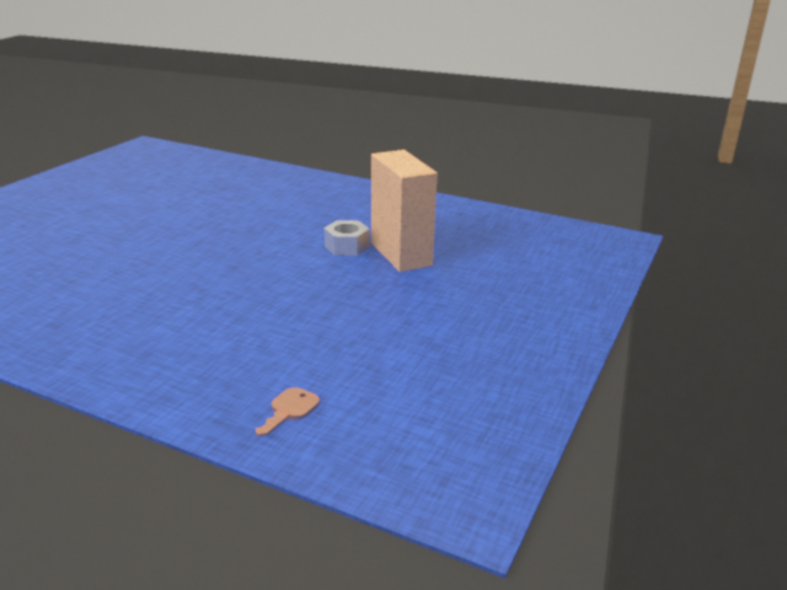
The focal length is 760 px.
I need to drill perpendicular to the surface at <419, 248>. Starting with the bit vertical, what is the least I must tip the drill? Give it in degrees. 90
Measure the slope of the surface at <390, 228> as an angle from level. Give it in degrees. 90
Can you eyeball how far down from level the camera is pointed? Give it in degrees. 29
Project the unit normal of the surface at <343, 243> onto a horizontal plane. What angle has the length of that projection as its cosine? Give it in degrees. 0
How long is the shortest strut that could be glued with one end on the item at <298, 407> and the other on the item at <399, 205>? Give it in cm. 17.0
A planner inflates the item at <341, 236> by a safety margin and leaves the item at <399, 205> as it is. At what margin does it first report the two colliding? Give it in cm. 0.4
